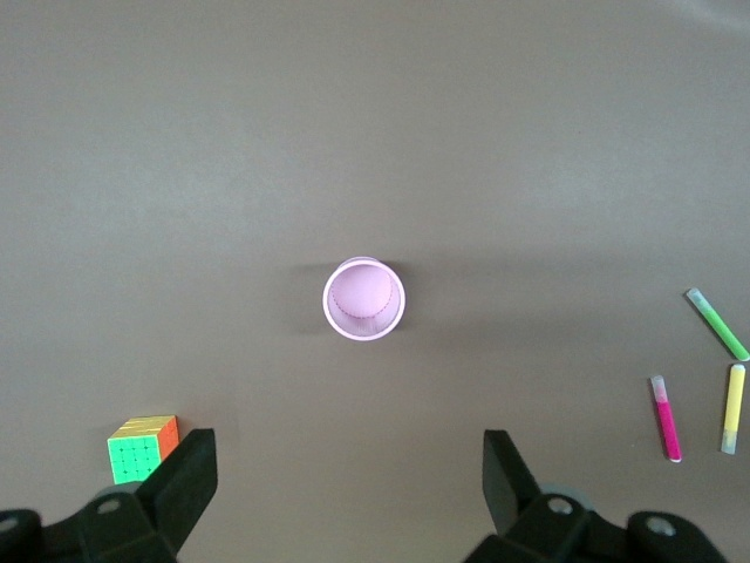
How far must the end effector move forward until its tips are level with the pink cup? In cm, please. Number only. -> 42.9
Does the hand's line of travel pass the pink cup at a distance of 0.72cm or less? -> no
